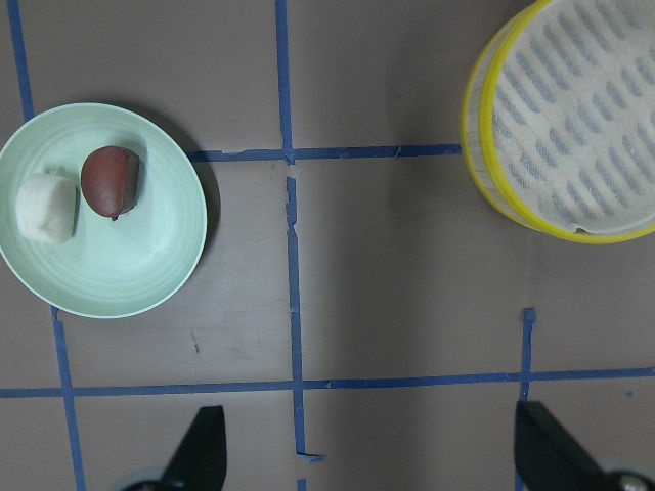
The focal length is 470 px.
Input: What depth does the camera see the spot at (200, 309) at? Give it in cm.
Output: About 48.6 cm.
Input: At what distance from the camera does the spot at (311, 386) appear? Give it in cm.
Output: About 50.4 cm.
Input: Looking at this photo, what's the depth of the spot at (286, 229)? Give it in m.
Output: About 0.471 m.
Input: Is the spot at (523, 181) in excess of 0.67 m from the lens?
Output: No.
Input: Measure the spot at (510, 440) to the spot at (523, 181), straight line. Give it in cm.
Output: About 28.6 cm.
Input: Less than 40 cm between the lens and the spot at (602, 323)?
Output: No.
